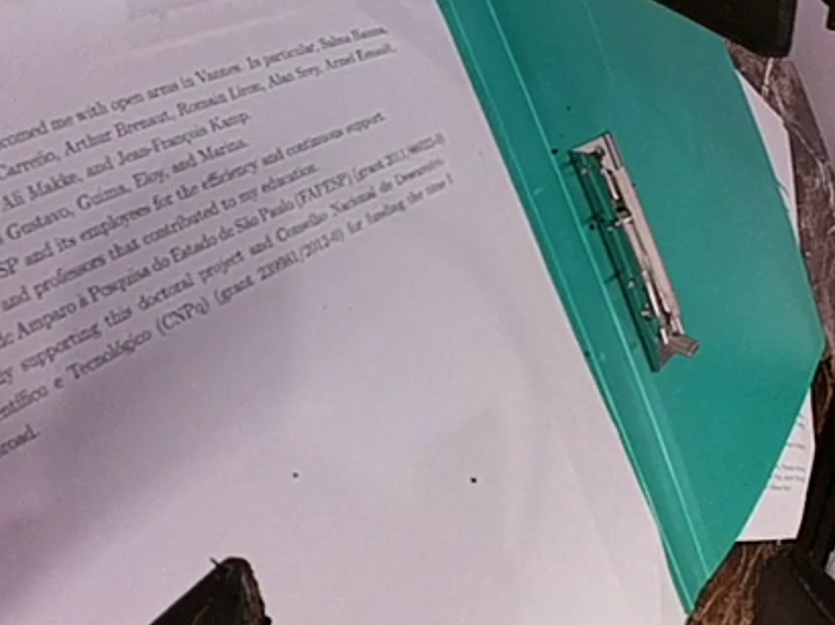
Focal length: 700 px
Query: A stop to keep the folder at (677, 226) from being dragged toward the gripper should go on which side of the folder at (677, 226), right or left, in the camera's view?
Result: left
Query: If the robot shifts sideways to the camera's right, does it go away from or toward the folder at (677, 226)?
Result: toward
